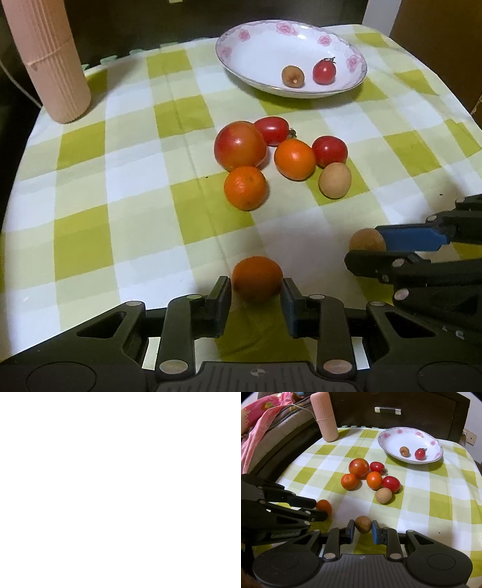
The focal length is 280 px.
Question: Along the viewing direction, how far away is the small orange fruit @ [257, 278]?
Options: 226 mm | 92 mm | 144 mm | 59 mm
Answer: 144 mm

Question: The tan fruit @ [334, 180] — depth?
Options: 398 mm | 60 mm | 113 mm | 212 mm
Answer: 212 mm

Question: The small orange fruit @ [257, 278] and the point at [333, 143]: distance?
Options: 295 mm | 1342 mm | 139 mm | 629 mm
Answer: 139 mm

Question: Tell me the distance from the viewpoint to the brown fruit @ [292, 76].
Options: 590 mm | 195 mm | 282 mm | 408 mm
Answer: 282 mm

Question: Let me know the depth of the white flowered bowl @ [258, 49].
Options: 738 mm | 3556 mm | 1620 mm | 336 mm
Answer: 336 mm

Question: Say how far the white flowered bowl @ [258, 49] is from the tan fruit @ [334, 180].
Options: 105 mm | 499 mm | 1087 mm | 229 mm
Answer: 229 mm

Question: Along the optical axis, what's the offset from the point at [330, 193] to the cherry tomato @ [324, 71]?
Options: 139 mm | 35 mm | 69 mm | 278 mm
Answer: 69 mm

